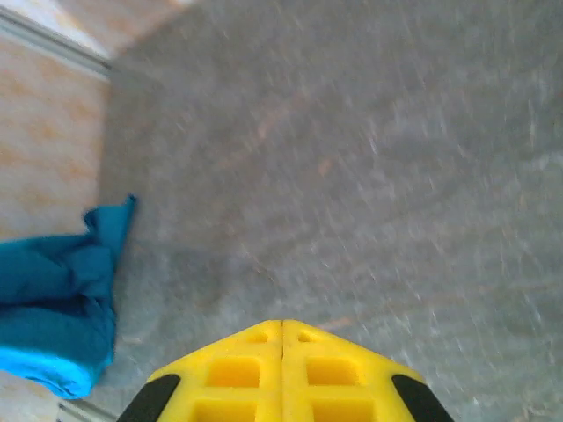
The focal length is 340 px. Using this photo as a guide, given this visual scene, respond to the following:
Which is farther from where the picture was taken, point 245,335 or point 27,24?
point 27,24

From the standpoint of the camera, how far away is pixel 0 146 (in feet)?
2.12

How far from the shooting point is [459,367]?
0.940 feet

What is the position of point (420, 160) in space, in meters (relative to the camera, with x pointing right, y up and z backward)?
(0.130, 0.046, -0.329)

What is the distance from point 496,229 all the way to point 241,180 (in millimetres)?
303

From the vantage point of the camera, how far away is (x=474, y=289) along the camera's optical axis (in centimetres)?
28.8

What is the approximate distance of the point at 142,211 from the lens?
1.965 ft

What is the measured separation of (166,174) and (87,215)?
0.20 m

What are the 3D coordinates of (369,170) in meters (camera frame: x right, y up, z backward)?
(0.088, 0.039, -0.359)

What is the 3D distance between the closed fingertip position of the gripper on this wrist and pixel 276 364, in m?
0.03

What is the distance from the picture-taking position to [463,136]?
309 mm

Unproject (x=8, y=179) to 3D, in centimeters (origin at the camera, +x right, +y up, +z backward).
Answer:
(-52.8, 5.4, -64.9)

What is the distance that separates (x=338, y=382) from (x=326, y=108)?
365 mm

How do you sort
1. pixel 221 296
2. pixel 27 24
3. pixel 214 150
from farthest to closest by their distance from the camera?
1. pixel 27 24
2. pixel 214 150
3. pixel 221 296

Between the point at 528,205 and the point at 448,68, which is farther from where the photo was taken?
the point at 448,68

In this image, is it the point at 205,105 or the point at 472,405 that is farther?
the point at 205,105

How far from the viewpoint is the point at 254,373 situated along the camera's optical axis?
71mm

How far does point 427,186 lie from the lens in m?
0.32

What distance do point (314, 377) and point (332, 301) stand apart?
0.990 feet

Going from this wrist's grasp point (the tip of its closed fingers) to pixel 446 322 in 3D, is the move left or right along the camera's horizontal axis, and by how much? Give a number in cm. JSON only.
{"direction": "right", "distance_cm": 14.0}

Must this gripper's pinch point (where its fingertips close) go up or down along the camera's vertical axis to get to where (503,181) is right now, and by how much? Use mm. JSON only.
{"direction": "up", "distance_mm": 58}

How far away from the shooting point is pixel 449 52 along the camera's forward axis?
326mm

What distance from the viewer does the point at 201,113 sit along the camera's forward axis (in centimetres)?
53.9

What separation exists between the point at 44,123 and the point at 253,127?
522mm

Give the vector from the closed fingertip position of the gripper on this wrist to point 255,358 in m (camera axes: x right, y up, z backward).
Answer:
(-0.006, 0.004, 0.023)

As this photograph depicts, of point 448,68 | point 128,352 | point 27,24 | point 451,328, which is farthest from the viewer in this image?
point 27,24

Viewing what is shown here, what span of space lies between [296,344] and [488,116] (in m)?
0.30
